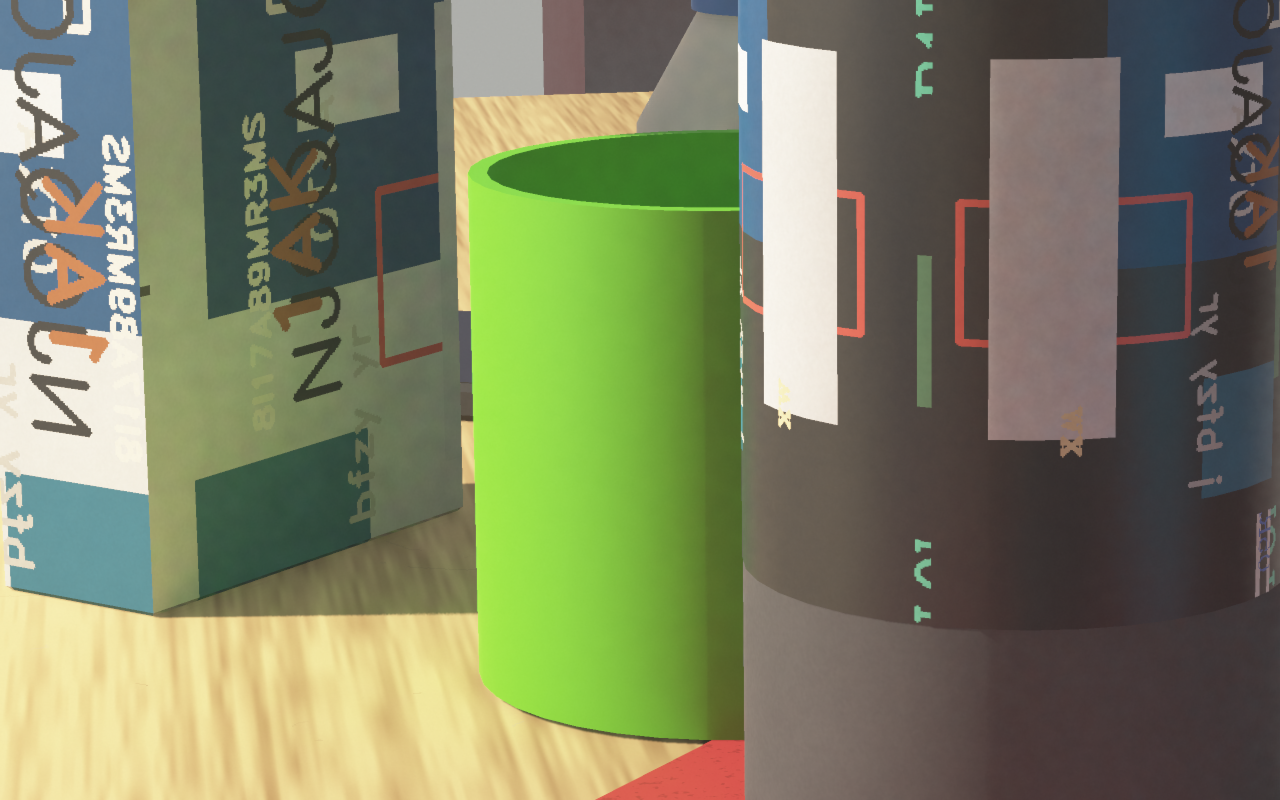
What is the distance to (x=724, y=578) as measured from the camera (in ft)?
1.934

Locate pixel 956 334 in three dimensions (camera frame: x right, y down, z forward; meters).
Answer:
(0.041, -0.008, 0.500)

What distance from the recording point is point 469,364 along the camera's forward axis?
2.734 ft

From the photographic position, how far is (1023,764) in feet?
1.676

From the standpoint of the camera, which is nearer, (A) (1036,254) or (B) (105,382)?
(A) (1036,254)

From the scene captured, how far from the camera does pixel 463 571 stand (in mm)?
698

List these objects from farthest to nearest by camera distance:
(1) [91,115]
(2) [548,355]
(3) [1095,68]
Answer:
(1) [91,115] > (2) [548,355] > (3) [1095,68]

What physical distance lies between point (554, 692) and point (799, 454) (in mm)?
101

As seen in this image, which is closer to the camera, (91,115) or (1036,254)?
(1036,254)

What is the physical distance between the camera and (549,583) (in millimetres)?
602

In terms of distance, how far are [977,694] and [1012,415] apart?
0.124 ft

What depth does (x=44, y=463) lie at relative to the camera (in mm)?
678

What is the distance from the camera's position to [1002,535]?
0.504 metres

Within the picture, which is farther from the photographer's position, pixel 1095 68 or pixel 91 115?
pixel 91 115

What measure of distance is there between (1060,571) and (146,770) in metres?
0.156

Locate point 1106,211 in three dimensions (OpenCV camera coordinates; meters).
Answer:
(0.059, -0.024, 0.496)

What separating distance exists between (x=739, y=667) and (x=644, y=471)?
1.32 inches

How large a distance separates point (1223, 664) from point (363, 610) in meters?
0.200

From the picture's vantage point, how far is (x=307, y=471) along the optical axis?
0.701 meters

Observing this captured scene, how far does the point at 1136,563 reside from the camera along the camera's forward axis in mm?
507

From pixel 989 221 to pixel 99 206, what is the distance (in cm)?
21.3

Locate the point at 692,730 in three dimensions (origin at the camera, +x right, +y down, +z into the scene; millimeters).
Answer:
(8, 51, 595)

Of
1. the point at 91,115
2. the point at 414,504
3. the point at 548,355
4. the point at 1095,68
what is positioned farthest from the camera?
the point at 414,504
